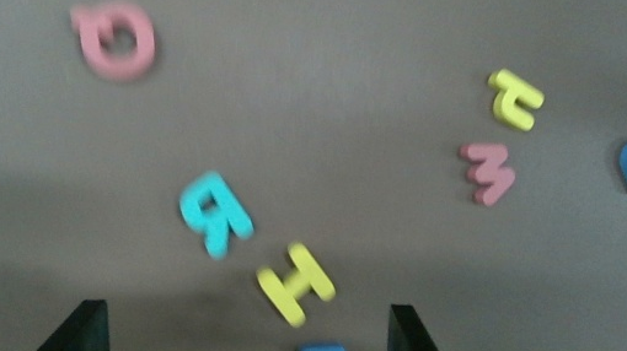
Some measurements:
[request] Give me the depth of the small pink letter @ (96,22). No need to be exact.
[reply] Around 22 centimetres.
[request] I'm curious how wide the small pink letter @ (96,22) is. No need to be exact.
[reply] About 3 centimetres across.
